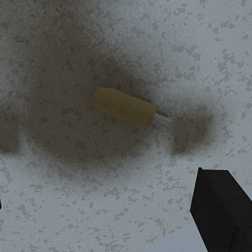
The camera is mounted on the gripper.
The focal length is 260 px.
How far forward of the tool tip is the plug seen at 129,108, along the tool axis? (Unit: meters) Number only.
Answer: 0.024
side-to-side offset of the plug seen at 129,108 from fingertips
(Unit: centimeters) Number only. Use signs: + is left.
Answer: -1.4
